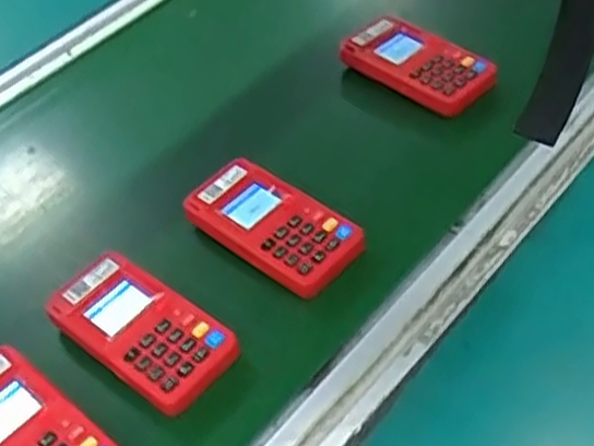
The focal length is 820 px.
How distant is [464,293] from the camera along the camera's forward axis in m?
0.516

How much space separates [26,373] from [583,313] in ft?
1.095

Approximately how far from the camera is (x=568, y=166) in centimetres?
57.7

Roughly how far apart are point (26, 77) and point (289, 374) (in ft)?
1.374

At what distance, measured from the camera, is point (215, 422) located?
1.583 feet

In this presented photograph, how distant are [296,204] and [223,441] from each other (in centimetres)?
16.9

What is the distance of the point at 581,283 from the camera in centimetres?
50.6

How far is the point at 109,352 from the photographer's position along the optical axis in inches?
19.38

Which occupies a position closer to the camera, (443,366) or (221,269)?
(443,366)

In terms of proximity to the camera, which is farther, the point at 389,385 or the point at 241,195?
the point at 241,195

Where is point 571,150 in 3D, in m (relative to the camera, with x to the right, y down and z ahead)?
(0.192, -0.051, 0.583)

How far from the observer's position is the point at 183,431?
1.579 ft

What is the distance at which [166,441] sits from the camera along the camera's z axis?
0.481m

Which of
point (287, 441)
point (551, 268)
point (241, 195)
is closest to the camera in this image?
point (287, 441)

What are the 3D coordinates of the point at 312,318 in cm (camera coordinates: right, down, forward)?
(1.0, 6.0, 51.8)

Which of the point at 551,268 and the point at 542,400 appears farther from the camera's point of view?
the point at 551,268

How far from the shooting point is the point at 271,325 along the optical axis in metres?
0.517

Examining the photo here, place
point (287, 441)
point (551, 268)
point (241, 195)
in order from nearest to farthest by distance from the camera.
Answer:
point (287, 441) < point (551, 268) < point (241, 195)

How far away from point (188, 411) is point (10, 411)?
0.103 m

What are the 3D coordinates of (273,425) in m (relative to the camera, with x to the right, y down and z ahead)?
(-0.014, 0.117, 0.476)

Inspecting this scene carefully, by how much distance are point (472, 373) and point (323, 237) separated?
13.2 centimetres

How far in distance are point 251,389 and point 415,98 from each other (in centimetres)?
28.1

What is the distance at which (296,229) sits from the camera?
1.810 feet
